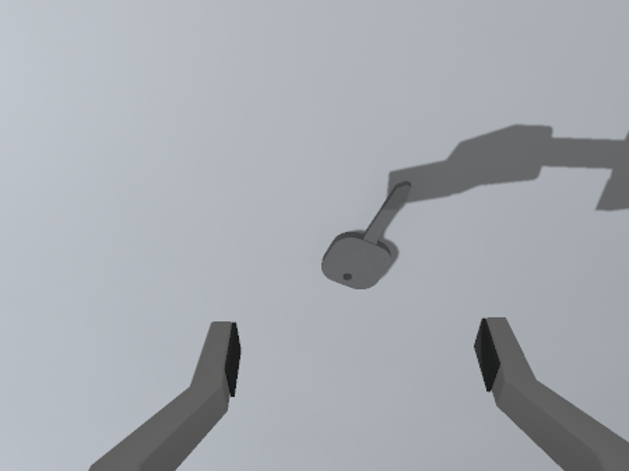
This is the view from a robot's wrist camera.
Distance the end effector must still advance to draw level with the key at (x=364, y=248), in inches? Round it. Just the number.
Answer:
2
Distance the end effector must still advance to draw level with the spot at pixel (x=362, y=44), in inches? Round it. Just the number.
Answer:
2
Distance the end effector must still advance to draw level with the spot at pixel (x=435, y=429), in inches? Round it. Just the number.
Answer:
2
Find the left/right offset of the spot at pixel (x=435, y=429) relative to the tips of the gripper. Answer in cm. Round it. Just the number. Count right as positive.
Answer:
5
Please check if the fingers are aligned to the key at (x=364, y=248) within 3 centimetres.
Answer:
yes
